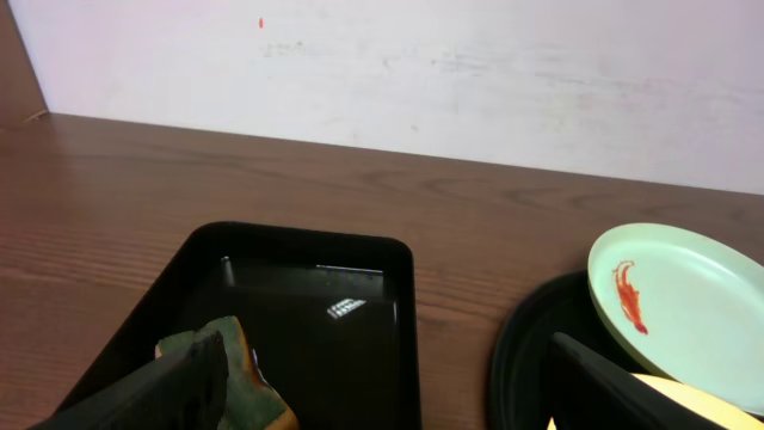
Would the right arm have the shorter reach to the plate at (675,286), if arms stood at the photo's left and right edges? yes
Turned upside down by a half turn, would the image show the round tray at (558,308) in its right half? no
